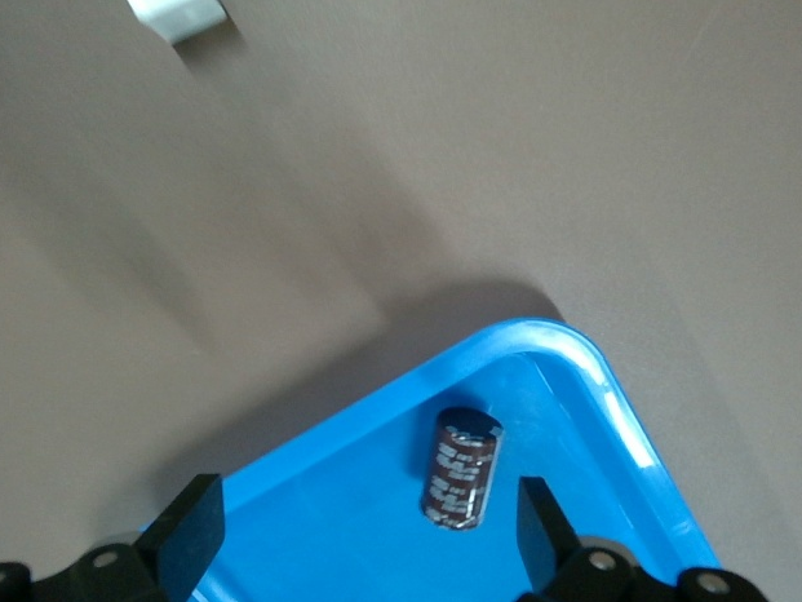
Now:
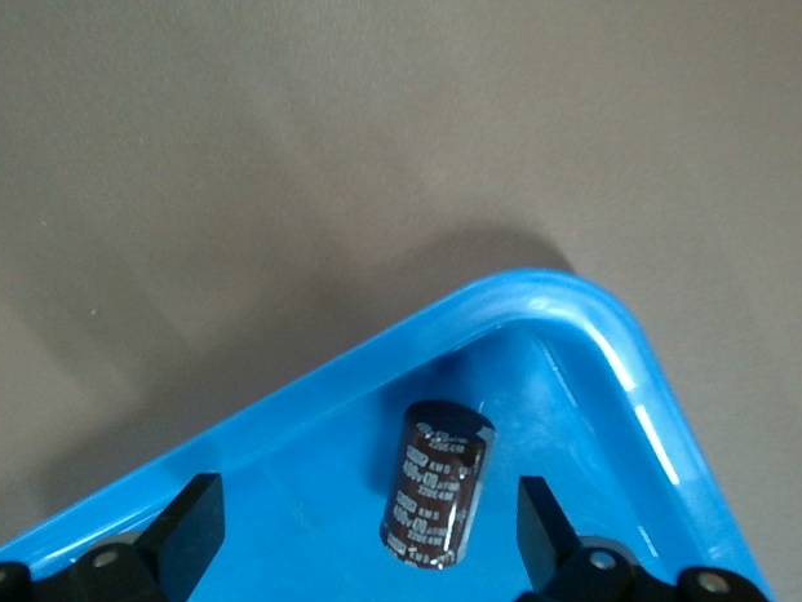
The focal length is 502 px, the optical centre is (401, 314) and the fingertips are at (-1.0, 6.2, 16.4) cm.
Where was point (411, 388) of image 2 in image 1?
[440, 399]
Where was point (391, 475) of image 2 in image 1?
[427, 462]
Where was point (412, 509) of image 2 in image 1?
[445, 488]
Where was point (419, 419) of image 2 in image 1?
[447, 423]
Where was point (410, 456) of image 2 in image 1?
[442, 450]
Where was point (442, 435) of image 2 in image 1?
[465, 435]
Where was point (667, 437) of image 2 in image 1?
[629, 434]
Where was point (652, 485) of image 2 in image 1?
[620, 468]
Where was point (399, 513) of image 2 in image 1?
[435, 491]
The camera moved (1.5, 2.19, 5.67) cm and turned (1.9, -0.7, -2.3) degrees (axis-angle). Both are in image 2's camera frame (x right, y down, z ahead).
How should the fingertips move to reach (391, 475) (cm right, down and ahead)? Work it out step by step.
Same point in image 1: (427, 462)
Lens distortion: small
With the camera's turn undone = (427, 462) rotated by (-1.9, 0.7, 2.3) degrees = (427, 481)
Disparity in x = 427 - 391 = 36 px
Pixels from centre = 427 - 401 = 26 px
Depth = (focal length * move right - pixels from centre * move ahead) / disparity = (502 * 1.5 - 26 * 5.67) / 36 = (753 - 147.42) / 36 = 605.58 / 36 = 16.8 cm
Right of the camera = (x - centre x) * depth / focal length = (391 - 401) * 16.8 / 502 = -0.3 cm
Down from the camera = (y - centre y) * depth / focal length = (475 - 314) * 16.8 / 502 = 5.4 cm
From the fingertips = (right, down, depth) - fingertips = (-0.3, 5.4, 16.8) - (-1.0, 6.2, 16.4) = (0.7, -0.8, 0.4) cm
Would closing now pinch that exact spot? yes
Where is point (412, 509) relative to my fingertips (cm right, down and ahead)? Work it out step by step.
Same point in image 1: (445, 488)
Lens distortion: small
With the camera's turn undone = (445, 488) rotated by (-1.9, 0.7, 2.3) degrees = (444, 509)
Disparity in x = 444 - 412 = 32 px
Pixels from centre = 444 - 401 = 43 px
Depth = (focal length * move right - pixels from centre * move ahead) / disparity = (502 * 1.5 - 43 * 5.67) / 32 = (753 - 243.81) / 32 = 509.19 / 32 = 15.9 cm
Right of the camera = (x - centre x) * depth / focal length = (412 - 401) * 15.9 / 502 = 0.3 cm
Down from the camera = (y - centre y) * depth / focal length = (509 - 314) * 15.9 / 502 = 6.2 cm
From the fingertips = (right, down, depth) - fingertips = (0.3, 6.2, 15.9) - (-1.0, 6.2, 16.4) = (1.3, 0.0, -0.5) cm
Would closing now pinch that exact spot? yes
